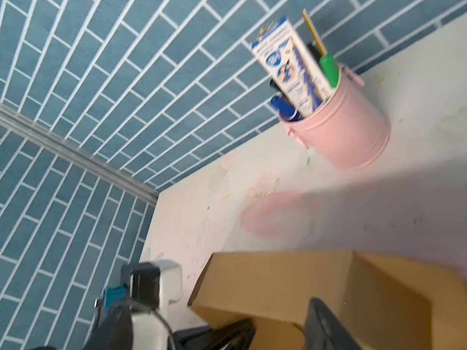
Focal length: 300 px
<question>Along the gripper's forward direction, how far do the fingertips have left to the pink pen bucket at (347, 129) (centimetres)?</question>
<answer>Something like 27.4 centimetres.</answer>
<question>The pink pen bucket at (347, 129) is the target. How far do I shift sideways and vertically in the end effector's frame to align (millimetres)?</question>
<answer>You'd move 168 millimetres right and 65 millimetres down.</answer>
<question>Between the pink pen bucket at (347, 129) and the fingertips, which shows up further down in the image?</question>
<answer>The fingertips are further down in the image.</answer>
